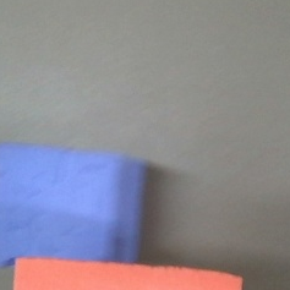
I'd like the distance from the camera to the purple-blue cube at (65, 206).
8.5 in
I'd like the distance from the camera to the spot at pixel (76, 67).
11.0 in
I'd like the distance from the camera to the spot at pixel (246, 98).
10.2 in
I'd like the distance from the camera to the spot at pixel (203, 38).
10.5 in
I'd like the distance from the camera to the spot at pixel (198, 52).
10.5 in
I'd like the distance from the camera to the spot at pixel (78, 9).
11.1 in
